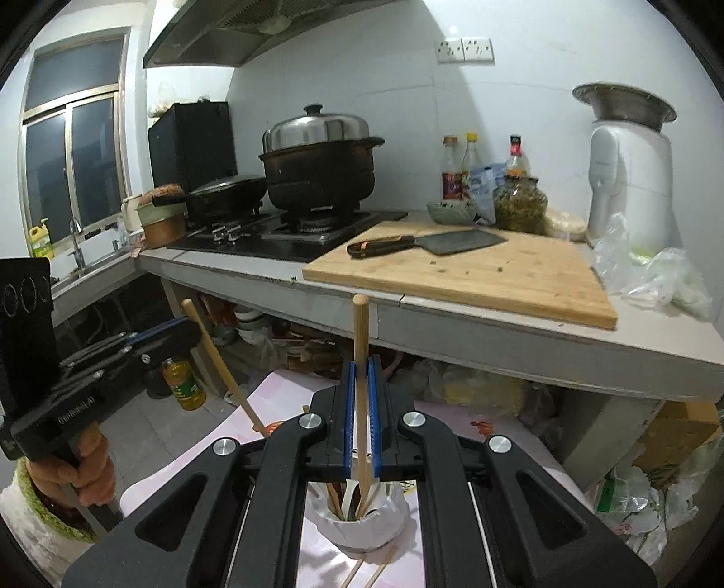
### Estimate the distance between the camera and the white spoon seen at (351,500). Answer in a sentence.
Measured from the camera, the white spoon seen at (351,500) is 294 millimetres away.

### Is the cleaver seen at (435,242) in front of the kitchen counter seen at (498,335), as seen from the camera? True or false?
False.

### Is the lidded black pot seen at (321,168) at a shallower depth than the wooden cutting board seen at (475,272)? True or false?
False.

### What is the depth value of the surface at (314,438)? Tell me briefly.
The surface at (314,438) is at a depth of 74 millimetres.

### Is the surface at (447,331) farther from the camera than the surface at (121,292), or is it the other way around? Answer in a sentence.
From the camera's viewpoint, the farther of the surface at (447,331) and the surface at (121,292) is the surface at (121,292).

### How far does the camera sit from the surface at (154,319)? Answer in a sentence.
The camera is separated from the surface at (154,319) by 1271 millimetres.

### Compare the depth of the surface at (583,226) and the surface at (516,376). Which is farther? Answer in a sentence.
Of the surface at (583,226) and the surface at (516,376), the one farther from the camera is the surface at (583,226).

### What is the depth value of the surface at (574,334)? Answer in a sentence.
Seen from the camera, the surface at (574,334) lies at a depth of 239 millimetres.

